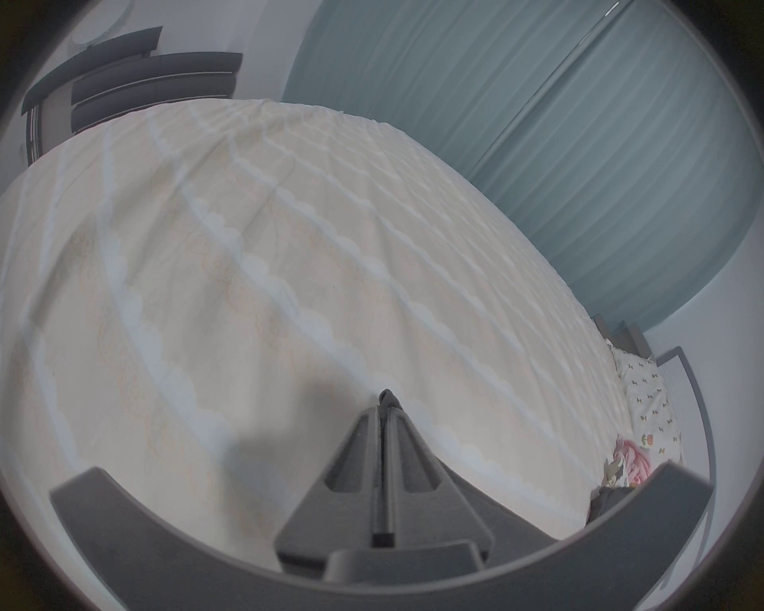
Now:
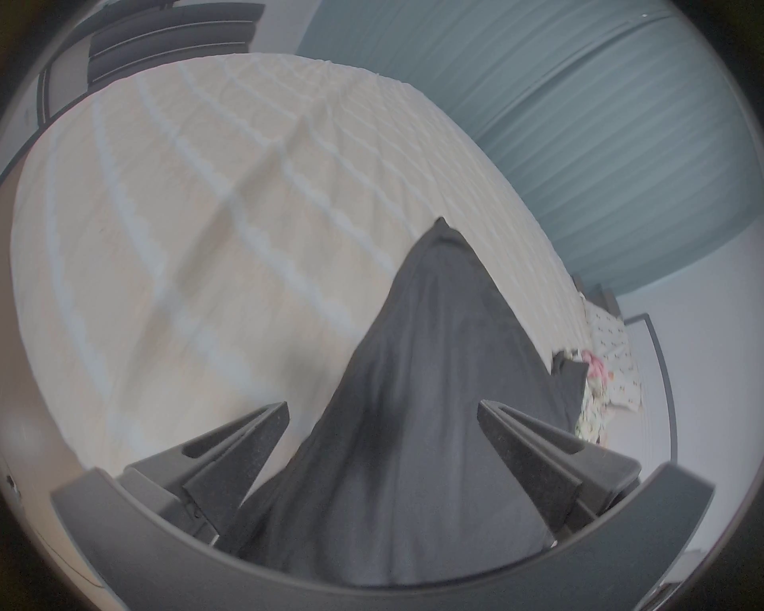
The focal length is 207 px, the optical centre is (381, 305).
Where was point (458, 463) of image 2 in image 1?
out of view
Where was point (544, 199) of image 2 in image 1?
[555, 236]
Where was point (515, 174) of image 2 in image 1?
[519, 212]
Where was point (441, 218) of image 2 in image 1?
[368, 413]
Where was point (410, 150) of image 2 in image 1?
[342, 211]
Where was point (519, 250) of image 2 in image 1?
[549, 342]
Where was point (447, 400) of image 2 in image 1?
out of view
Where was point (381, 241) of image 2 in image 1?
hidden
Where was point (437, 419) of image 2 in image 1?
out of view
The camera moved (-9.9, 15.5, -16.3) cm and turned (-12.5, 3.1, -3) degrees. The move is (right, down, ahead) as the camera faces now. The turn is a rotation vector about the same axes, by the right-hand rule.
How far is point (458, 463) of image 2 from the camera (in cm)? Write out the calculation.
In image 1: out of view, so can't triangulate
Depth by eye: about 15.8 cm
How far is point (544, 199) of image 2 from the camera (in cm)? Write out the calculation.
In image 1: (555, 236)
Lens distortion: too large to triangulate
Depth by eye: about 104.7 cm
